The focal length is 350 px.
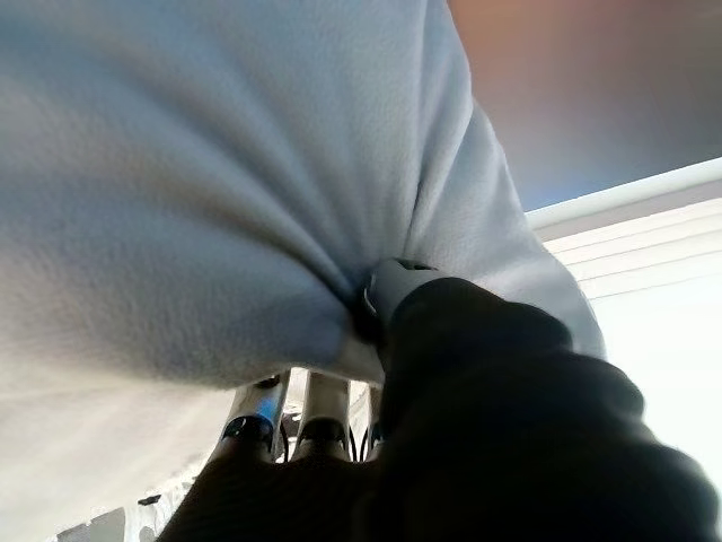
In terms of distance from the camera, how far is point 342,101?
11.1 cm

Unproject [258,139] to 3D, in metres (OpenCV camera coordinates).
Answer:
(-0.029, -0.041, 0.103)

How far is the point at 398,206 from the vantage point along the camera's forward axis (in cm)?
12.0

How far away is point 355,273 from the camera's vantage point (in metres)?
0.12

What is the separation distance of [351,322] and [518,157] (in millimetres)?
935

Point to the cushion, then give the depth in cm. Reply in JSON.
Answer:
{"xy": [203, 181], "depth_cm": 9.6}

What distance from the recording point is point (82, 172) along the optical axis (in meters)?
0.08

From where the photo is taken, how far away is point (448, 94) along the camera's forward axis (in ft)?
0.40

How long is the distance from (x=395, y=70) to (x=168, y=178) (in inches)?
3.08

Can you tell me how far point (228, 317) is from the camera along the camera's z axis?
0.10m

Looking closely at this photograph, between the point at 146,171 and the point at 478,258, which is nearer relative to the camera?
the point at 146,171

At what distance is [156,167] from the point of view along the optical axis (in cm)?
9.1

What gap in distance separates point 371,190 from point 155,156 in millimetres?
63

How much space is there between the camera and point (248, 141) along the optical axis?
10.2 centimetres

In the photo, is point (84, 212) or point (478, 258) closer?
point (84, 212)

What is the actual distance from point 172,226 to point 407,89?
0.281 ft

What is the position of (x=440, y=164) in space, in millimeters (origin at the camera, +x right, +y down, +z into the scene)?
(29, -39, 121)
